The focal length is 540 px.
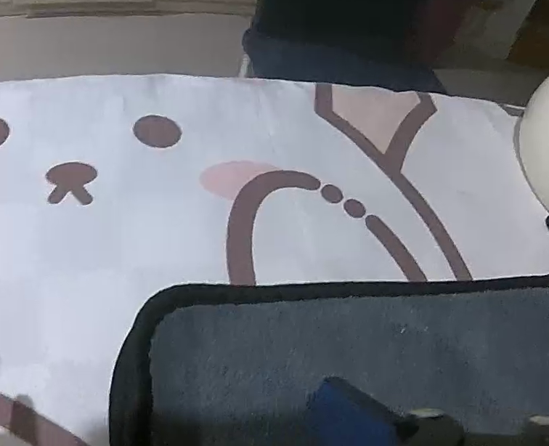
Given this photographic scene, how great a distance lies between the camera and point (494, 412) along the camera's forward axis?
20.6cm

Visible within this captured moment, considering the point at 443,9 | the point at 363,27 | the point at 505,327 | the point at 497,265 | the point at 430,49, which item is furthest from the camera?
the point at 430,49

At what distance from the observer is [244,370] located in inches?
7.46

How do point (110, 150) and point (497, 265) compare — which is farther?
point (497, 265)

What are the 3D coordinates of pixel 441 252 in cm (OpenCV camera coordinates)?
(8.6, 1.4, 26.8)

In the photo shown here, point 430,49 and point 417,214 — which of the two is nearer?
point 417,214

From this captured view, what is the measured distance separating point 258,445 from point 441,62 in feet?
6.920

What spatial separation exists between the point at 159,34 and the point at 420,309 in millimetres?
1629

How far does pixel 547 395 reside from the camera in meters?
0.219

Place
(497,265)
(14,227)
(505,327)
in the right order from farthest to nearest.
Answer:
(497,265) → (505,327) → (14,227)

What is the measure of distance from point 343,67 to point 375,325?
0.799m

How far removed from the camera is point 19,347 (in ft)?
0.585

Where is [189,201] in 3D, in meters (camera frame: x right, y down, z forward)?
(-0.038, -0.010, 0.244)

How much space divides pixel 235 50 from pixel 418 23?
783 millimetres

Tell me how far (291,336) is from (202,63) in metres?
1.515

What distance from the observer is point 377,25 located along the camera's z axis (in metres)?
1.022

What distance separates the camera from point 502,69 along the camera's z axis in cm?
220.3

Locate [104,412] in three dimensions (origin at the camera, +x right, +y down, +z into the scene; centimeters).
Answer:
(-5.7, 6.6, 17.3)

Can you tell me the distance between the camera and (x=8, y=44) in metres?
1.468

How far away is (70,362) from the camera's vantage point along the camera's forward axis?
7.12 inches

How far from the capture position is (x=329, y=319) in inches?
8.46

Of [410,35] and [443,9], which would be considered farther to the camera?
[443,9]

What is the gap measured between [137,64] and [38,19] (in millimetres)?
417
